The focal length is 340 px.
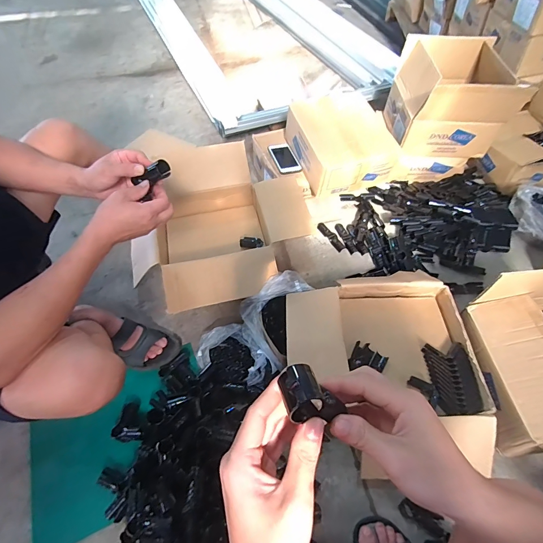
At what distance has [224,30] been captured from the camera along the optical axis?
7.011 feet

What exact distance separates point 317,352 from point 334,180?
55.6cm

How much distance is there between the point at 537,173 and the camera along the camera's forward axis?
114.8 centimetres

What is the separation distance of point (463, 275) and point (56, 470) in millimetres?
1164

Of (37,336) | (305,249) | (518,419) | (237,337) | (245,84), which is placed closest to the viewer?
(37,336)

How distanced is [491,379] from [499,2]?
130.5 cm

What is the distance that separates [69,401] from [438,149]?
1.25m

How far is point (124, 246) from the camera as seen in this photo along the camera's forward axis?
108.5 cm

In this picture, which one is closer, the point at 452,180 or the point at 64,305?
the point at 64,305

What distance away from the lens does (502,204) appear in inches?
44.55

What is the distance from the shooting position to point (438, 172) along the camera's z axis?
1222 mm

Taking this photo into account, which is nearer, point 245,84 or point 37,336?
point 37,336

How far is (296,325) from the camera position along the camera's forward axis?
78.5 cm

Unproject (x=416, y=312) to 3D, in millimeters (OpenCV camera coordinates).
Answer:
(373, 106, 862)

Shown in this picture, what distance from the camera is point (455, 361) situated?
2.511ft

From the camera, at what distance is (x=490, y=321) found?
76.8 centimetres

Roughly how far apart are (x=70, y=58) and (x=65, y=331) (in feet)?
6.64

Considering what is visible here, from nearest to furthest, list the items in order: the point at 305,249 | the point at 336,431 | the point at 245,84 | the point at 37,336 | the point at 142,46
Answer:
the point at 336,431
the point at 37,336
the point at 305,249
the point at 245,84
the point at 142,46

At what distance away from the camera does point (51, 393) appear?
49.1 cm

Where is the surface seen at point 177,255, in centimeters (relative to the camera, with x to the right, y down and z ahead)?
(-28.9, -5.0, 104.1)

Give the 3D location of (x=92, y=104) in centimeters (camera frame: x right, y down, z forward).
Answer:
(-85.6, -79.6, 161.9)

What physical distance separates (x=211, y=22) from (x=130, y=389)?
236.5 centimetres

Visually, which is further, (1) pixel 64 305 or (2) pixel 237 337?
(2) pixel 237 337
